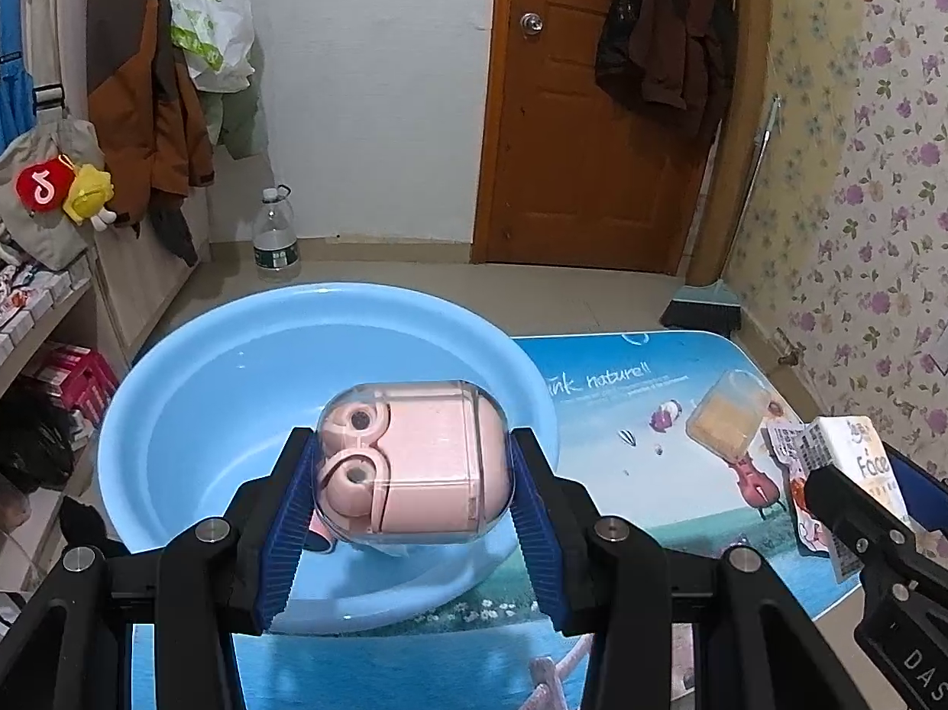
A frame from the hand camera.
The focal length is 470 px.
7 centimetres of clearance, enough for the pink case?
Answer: yes
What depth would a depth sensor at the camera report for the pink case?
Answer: 9.9 centimetres
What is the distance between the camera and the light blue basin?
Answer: 30.0 centimetres
